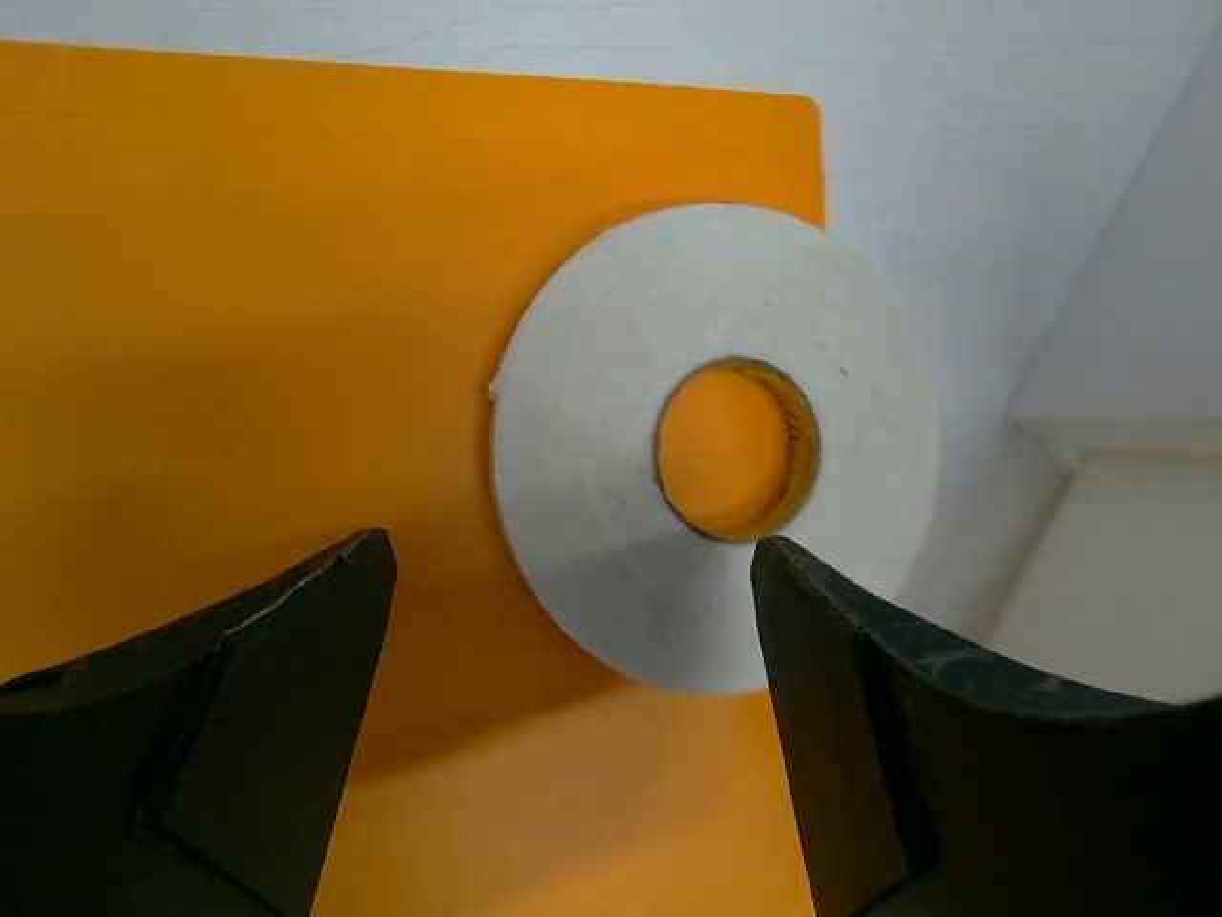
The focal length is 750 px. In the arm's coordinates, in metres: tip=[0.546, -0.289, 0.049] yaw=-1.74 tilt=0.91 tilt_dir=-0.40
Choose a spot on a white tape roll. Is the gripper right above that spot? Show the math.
White tape roll: at (684, 287)
Going straight down, the gripper lands at: (553, 542)
Offset right in the image ~ 0.028 m
Offset up in the image ~ 0.057 m
Image right, in the arm's axes = (cos(yaw), sin(yaw)) = (cos(-1.74), sin(-1.74)) = (-0.168, -0.986)
Image up, in the arm's axes = (-sin(yaw), cos(yaw)) = (0.986, -0.168)
Move = offset right * image right + offset up * image up = 0.028 * (-0.168, -0.986) + 0.057 * (0.986, -0.168) = (0.051, -0.037) m
New position = tip + move = (0.546, -0.289) + (0.051, -0.037) = (0.597, -0.326) m
Distance to move = sqrt(0.051**2 + (-0.037)**2) = 0.063 m
Lined up (within 0.02 m)? 0.063 >= 0.02, so no
